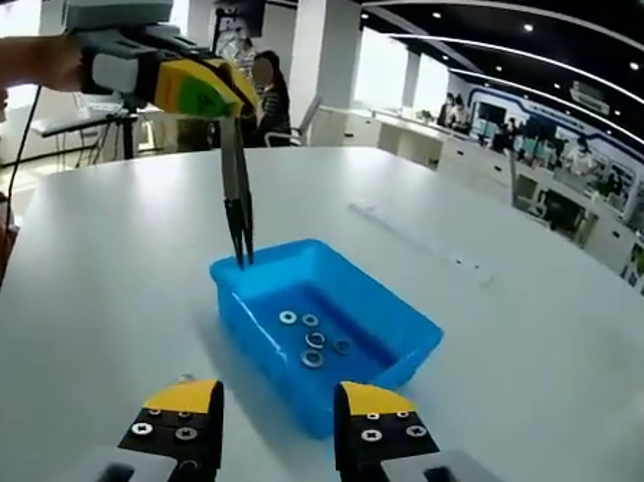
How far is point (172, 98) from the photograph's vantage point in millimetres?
132

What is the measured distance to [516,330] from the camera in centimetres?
31.8

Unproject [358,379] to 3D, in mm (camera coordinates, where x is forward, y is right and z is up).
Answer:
(231, 32, -112)

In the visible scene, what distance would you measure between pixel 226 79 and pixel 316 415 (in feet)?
0.665

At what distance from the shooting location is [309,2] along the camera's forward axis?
3.450m

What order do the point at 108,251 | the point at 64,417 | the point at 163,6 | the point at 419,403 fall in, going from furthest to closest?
the point at 108,251
the point at 419,403
the point at 163,6
the point at 64,417

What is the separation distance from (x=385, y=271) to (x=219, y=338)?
0.231 meters

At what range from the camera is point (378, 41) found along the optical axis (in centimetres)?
434.9

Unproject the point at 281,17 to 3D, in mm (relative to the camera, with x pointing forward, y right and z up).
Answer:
(3655, -477, 3358)

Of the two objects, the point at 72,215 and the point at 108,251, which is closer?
the point at 108,251

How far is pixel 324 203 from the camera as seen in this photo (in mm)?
565

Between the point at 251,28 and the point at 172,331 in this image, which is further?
the point at 251,28

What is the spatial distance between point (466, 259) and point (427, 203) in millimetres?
251

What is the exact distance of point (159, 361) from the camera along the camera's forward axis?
8.03 inches

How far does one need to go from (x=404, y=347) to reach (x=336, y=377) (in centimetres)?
6.4

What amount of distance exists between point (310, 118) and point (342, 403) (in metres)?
2.359

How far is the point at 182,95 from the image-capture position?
5.12 inches

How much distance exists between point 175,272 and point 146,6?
270 millimetres

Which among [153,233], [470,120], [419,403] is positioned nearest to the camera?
[419,403]

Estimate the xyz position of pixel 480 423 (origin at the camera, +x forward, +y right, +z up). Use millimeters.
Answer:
(199, 140, -151)

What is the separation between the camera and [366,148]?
1186 mm

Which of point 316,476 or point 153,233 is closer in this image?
point 316,476

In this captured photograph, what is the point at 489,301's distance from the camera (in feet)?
1.201
